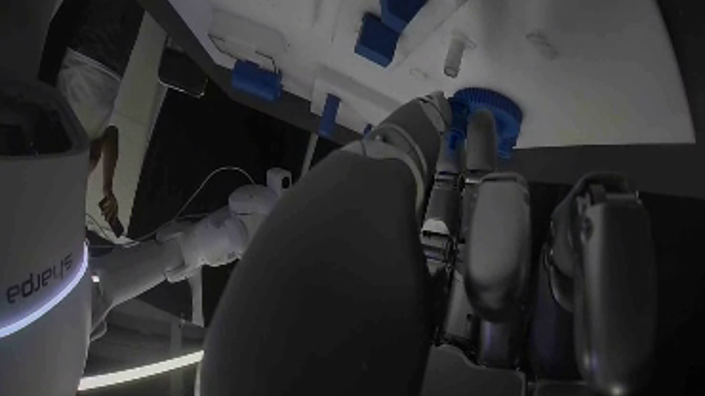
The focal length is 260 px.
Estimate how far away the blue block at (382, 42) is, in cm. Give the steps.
Actual size ≈ 2.1 cm
Edges: (361, 32), (395, 49)
Apparent size = √((395 − 361)² + (49 − 32)²) = 38 px
Distance from the camera = focal length × actual size / apparent size = 260 × 2.1 / 38 = 14.4 cm
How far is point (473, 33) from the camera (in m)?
0.132
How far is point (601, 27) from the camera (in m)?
0.085
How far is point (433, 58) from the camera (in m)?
0.169
